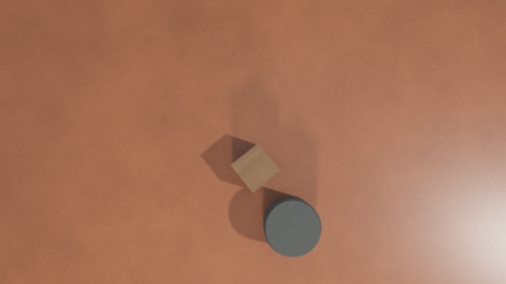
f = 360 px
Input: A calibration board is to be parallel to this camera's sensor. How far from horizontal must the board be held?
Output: 3 degrees.
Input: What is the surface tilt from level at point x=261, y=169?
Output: 0 degrees.
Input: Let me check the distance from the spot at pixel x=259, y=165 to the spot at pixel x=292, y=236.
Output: 6.4 cm.
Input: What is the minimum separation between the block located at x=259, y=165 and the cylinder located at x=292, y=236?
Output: 1.9 cm.
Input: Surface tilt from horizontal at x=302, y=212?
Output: 0 degrees.
